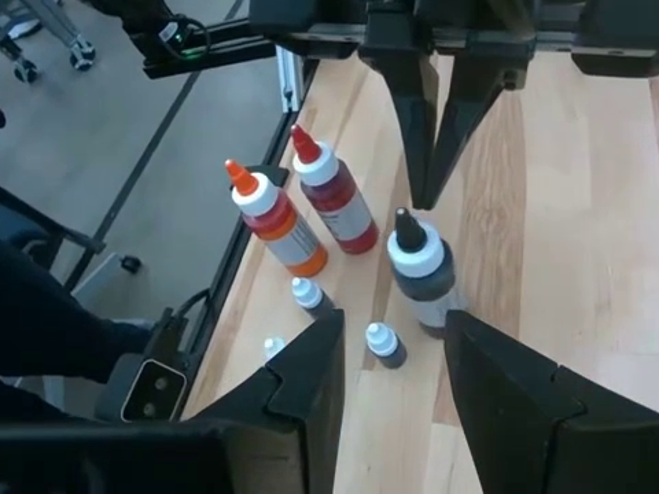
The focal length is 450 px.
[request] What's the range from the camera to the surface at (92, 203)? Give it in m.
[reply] The surface at (92, 203) sits about 2.125 m away.
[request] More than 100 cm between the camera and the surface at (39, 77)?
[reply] Yes
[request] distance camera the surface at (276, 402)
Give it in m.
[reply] Around 0.063 m.
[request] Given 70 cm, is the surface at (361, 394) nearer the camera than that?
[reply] Yes
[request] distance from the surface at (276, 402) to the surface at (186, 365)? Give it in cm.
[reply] My estimate is 30.6 cm.
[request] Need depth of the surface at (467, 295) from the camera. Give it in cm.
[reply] Roughly 30.1 cm from the viewpoint.
